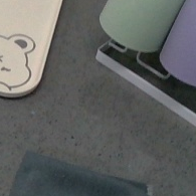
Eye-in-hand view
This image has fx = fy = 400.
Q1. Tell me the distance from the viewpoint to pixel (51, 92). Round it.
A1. 45 centimetres.

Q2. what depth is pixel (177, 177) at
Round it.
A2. 41 centimetres.

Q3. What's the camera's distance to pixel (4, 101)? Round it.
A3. 43 centimetres.

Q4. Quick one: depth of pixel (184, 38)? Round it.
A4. 41 centimetres.

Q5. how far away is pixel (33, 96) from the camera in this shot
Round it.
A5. 44 centimetres.

